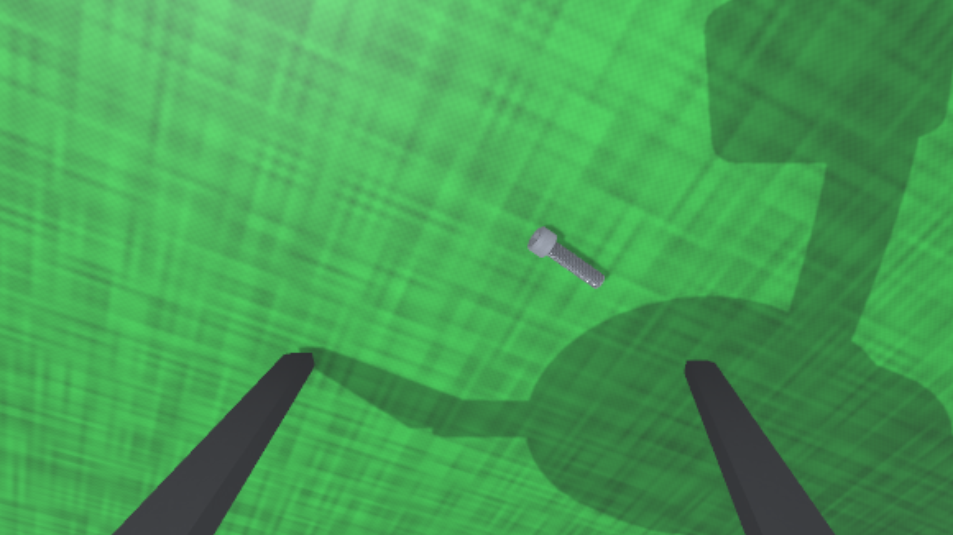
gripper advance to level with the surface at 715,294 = 6 mm
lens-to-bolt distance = 102 mm
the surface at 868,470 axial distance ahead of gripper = 7 mm
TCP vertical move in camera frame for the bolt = up
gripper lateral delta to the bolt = right by 15 mm
